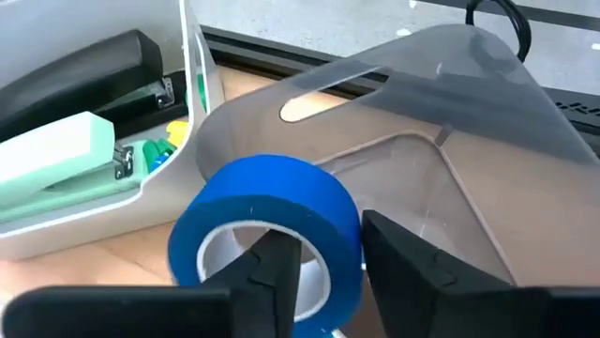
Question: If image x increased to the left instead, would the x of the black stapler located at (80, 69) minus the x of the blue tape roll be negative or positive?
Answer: positive

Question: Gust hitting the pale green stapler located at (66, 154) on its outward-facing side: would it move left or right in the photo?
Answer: right

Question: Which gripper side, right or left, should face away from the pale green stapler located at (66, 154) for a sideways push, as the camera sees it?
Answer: right

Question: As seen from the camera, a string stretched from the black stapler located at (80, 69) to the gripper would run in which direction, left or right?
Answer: right

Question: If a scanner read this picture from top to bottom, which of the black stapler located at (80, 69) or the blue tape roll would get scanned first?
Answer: the black stapler

